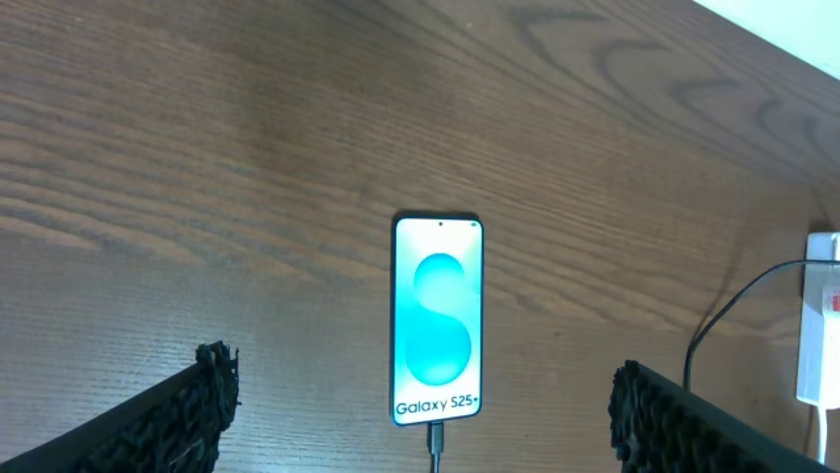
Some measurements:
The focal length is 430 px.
> I'm aiming for the phone located at [436, 238]: left or right from here?
right
> depth of the phone located at [436, 238]
In cm, please. Round it. Don't use digits.
thirty-three centimetres
